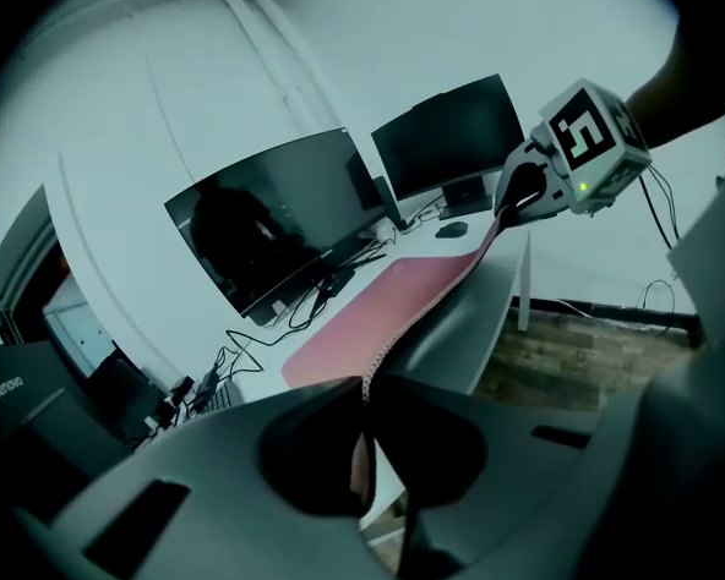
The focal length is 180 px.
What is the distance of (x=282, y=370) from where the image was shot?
0.364 m

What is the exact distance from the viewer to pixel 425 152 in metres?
0.576

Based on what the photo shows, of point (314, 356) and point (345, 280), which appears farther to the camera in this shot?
point (345, 280)

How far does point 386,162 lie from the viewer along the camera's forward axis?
68.2 centimetres

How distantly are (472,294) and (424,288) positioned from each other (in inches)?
4.01

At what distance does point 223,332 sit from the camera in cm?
56.7

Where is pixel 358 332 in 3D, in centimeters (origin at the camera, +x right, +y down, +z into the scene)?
(-0.8, 8.2, 35.3)

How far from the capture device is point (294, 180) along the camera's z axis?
0.466m

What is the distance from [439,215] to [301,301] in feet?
2.101

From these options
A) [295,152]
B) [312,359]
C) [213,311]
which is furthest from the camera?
[213,311]

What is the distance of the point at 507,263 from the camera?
12.12 inches

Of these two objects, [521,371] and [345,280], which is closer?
[345,280]

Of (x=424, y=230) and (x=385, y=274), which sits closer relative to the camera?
(x=385, y=274)

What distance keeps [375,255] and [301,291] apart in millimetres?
291

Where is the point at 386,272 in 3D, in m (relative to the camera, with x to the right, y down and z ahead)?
(0.066, -0.049, 0.503)

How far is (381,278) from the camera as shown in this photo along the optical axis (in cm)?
48.7

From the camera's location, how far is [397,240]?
683 millimetres

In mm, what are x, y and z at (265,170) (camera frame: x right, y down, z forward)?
(-263, -322, 414)

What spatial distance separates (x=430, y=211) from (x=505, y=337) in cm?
79.3

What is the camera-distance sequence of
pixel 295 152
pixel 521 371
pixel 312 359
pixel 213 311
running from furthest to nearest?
pixel 521 371 > pixel 213 311 > pixel 295 152 > pixel 312 359

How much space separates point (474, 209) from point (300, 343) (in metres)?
0.715

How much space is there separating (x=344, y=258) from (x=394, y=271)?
279 mm

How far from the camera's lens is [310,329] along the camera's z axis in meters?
0.446
